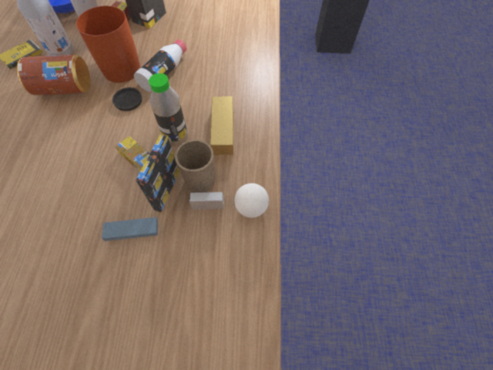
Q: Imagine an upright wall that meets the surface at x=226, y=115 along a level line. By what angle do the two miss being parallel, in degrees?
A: 90°
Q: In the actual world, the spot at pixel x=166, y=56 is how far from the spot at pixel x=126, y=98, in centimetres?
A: 12.2 centimetres
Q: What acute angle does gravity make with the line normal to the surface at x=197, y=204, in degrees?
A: 89°
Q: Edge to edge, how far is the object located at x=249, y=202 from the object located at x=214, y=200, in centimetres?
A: 2.0 centimetres
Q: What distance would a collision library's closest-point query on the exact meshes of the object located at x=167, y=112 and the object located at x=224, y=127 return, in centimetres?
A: 4.8 centimetres
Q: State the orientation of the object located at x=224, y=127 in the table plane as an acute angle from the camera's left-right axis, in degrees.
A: 88°
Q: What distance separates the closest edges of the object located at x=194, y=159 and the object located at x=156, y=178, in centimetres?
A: 1.2 centimetres
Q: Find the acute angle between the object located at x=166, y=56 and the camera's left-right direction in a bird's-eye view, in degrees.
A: 60°
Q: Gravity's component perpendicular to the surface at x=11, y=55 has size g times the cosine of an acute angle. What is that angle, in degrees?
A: 0°
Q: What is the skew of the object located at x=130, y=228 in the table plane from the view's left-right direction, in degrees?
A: 7°
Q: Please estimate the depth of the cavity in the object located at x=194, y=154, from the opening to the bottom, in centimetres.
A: 7.7 centimetres
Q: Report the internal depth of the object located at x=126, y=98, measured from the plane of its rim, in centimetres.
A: 0.7 centimetres
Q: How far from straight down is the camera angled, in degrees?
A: 29°
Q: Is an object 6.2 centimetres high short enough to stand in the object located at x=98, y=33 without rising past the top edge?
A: yes
